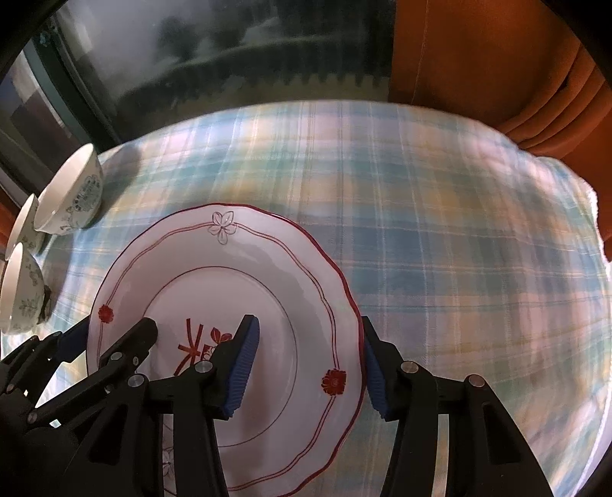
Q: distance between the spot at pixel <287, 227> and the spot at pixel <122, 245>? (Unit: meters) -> about 0.178 m
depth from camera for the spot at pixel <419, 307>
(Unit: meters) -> about 0.141 m
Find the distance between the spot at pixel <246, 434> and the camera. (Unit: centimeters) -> about 10.4 cm
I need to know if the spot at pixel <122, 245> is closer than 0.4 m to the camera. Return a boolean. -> true
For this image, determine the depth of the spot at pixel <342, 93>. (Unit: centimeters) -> about 35.6 cm
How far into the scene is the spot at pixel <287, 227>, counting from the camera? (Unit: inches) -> about 5.0 in
